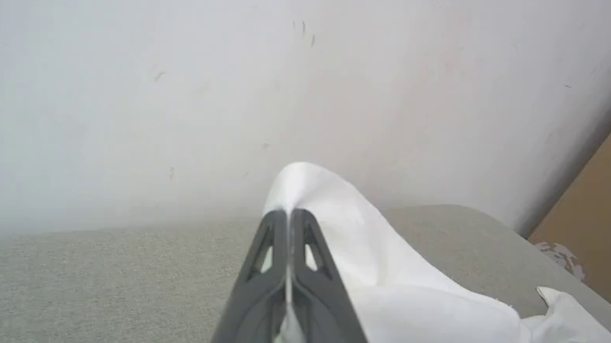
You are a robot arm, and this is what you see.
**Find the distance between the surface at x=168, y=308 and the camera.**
around 12.0 inches

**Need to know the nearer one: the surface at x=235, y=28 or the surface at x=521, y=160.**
the surface at x=235, y=28

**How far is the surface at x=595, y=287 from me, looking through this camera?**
around 37.6 inches

